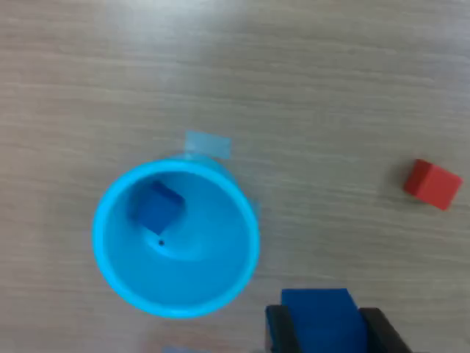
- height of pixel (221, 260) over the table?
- 2.8 cm
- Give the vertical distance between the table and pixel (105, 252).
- 6.9 cm
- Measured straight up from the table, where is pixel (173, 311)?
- 7.5 cm
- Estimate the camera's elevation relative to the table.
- 32.7 cm
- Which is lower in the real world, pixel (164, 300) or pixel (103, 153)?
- pixel (103, 153)
